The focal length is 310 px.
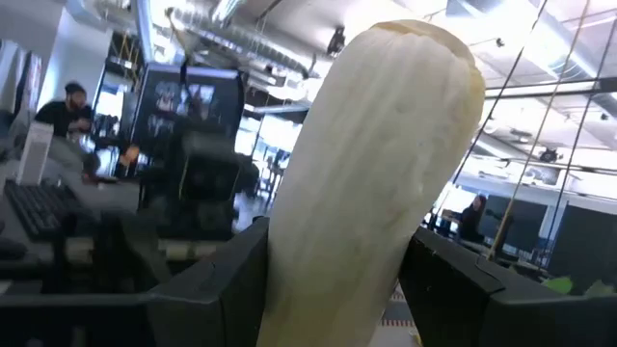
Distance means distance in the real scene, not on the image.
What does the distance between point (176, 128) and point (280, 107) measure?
4610 millimetres

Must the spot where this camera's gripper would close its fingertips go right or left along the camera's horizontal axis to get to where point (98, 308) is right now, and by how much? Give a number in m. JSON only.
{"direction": "left", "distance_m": 0.034}

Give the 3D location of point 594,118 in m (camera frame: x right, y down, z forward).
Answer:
(3.324, -0.662, 3.574)

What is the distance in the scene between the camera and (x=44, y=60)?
4.142 m

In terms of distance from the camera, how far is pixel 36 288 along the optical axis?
2.298ft

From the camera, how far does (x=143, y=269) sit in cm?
18.0

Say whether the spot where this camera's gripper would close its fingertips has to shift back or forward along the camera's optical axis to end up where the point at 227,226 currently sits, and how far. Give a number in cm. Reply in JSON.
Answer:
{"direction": "forward", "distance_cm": 14.6}

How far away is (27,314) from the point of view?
0.113 ft

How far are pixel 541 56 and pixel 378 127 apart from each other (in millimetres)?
3449

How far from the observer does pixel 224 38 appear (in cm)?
416.2

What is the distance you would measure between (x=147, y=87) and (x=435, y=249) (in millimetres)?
1389

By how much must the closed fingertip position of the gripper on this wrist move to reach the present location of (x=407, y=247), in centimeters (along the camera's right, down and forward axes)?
(1.9, 0.3, -1.8)

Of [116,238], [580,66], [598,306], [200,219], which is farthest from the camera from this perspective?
[580,66]

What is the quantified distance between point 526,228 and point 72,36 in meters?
6.114

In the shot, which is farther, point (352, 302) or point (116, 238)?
point (116, 238)

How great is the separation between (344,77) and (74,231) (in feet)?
0.665

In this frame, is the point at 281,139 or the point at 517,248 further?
the point at 281,139

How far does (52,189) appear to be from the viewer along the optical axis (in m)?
1.087

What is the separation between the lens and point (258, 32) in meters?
4.140

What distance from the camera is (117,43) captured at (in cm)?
438.1

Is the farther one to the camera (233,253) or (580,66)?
(580,66)

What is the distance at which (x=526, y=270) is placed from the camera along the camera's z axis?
9.026 feet

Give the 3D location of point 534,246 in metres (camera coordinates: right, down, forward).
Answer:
(2.310, 0.721, 3.136)

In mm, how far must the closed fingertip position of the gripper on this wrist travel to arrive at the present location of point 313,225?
27

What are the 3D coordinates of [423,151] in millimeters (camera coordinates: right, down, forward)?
(30, -6, 81)

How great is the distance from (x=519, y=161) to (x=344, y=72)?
5198mm

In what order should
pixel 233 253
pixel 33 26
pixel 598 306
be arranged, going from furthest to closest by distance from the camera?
pixel 33 26, pixel 233 253, pixel 598 306
